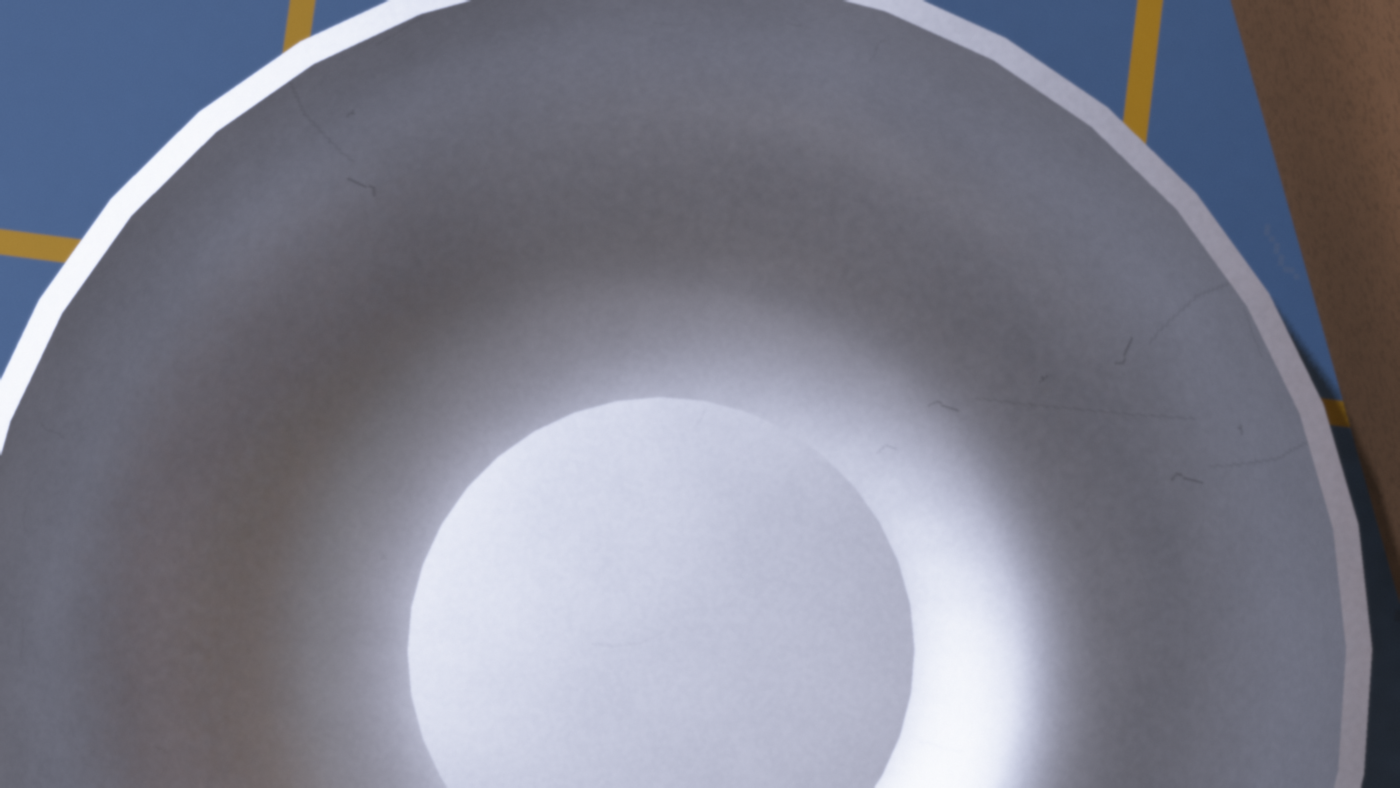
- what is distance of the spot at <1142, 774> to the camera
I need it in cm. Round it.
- Maybe 38 cm.
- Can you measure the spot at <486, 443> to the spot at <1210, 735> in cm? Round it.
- approx 10 cm
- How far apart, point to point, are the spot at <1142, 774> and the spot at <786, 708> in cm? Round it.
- The distance is about 5 cm.
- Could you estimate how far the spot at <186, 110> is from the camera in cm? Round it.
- Around 41 cm.
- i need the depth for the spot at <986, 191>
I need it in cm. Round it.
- Maybe 38 cm.
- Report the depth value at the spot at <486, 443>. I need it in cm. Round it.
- Maybe 40 cm.
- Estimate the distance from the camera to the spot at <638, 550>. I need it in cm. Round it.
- The spot at <638, 550> sits about 40 cm away.
